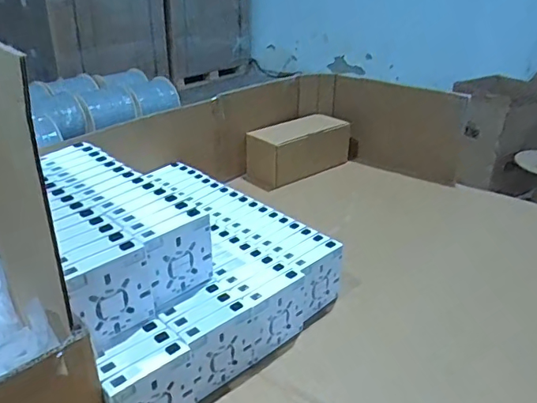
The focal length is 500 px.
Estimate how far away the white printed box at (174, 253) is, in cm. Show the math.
Edges: (157, 224), (177, 303)
Real size ≈ 8.9 cm
Size in the image = sqrt((177 - 157)^2 + (303 - 224)^2) = 81 px
Distance from the camera = focal length * real size / size in the image = 500 * 8.9 / 81 = 54.9 cm
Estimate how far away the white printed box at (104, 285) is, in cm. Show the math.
Edges: (71, 306), (149, 273)
Real size ≈ 8.3 cm
Size in the image = sqrt((149 - 71)^2 + (306 - 273)^2) = 85 px
Distance from the camera = focal length * real size / size in the image = 500 * 8.3 / 85 = 48.8 cm
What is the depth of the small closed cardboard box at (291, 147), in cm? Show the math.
Edges: (245, 164), (350, 135)
Real size ≈ 23.0 cm
Size in the image = sqrt((350 - 245)^2 + (164 - 135)^2) = 109 px
Distance from the camera = focal length * real size / size in the image = 500 * 23.0 / 109 = 105.5 cm
